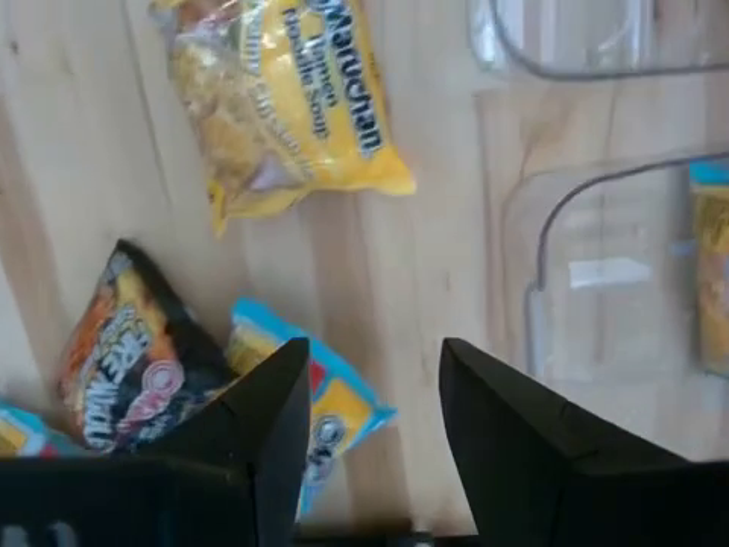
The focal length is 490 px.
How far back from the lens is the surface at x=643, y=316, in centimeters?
33.3 centimeters

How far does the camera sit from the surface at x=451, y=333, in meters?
0.339 meters

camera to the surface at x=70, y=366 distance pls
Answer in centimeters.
30.5 centimeters

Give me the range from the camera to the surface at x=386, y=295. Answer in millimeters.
332 millimeters

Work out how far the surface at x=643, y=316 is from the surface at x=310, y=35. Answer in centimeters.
27.2 centimeters

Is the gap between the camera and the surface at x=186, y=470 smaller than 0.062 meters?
yep

